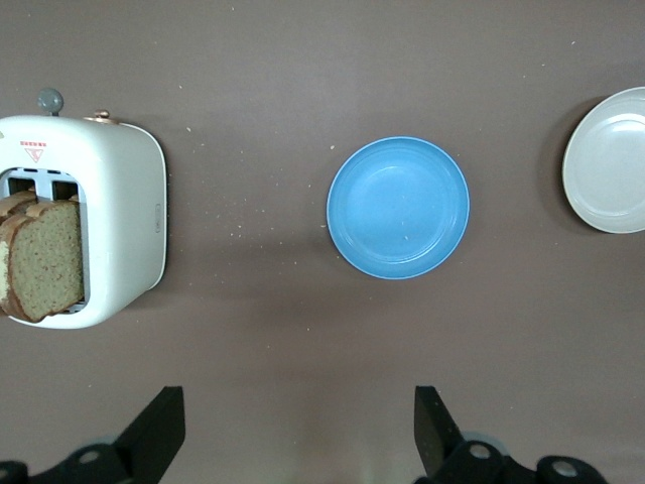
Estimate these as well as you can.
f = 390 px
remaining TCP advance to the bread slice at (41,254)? about 20.1 centimeters
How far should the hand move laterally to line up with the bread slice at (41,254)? left by 25.5 centimeters
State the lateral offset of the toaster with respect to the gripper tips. left by 21.7 centimeters
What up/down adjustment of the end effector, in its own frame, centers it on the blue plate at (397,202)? up by 9.0 centimeters
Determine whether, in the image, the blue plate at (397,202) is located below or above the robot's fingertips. above
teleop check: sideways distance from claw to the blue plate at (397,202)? right by 11.1 centimeters
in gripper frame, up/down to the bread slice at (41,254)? up by 3.7 centimeters
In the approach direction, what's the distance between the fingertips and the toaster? about 23.2 centimeters
